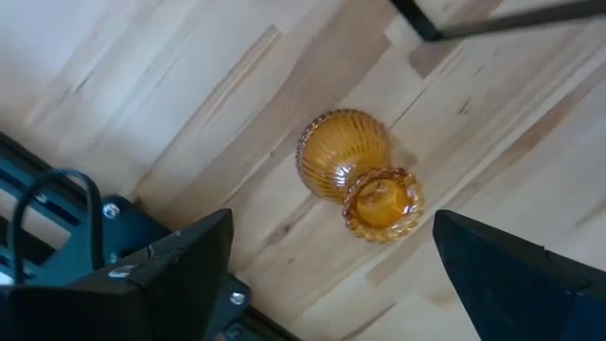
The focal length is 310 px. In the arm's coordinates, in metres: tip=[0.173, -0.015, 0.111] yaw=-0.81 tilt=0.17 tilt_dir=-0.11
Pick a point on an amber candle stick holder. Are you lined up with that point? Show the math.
Amber candle stick holder: pixel (377, 195)
Going straight down, the gripper lands at: (300, 165)
Offset right in the image ~ 0.028 m
Offset up in the image ~ -0.001 m
Image right, in the arm's axes = (cos(yaw), sin(yaw)) = (cos(-0.81), sin(-0.81)) = (0.689, -0.724)
Image up, in the arm's axes = (-sin(yaw), cos(yaw)) = (0.724, 0.689)
Move = offset right * image right + offset up * image up = 0.028 * (0.689, -0.724) + (-0.001) * (0.724, 0.689) = (0.019, -0.021) m
Goal = tip + move = (0.173, -0.015) + (0.019, -0.021) = (0.192, -0.036) m
Length of the move = sqrt(0.019**2 + (-0.021)**2) = 0.028 m
Lined up (within 0.02 m)? 0.028 >= 0.02, so no
